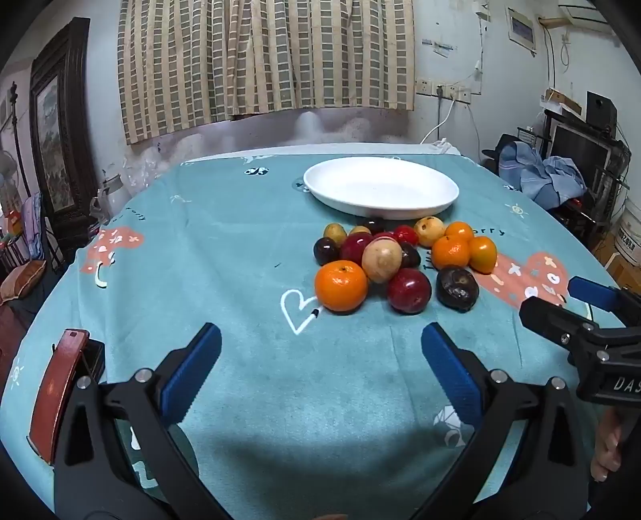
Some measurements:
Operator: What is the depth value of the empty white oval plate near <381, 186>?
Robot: Close to 41.8 cm.
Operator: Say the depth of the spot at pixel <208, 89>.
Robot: It's 82.5 cm away.
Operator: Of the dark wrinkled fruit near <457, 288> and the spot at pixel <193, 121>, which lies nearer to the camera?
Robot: The nearer one is the dark wrinkled fruit near <457, 288>.
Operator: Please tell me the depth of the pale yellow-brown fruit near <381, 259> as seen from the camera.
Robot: That's 19.4 cm.
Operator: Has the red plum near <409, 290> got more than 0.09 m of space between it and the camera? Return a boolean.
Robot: true
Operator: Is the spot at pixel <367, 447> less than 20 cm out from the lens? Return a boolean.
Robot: true
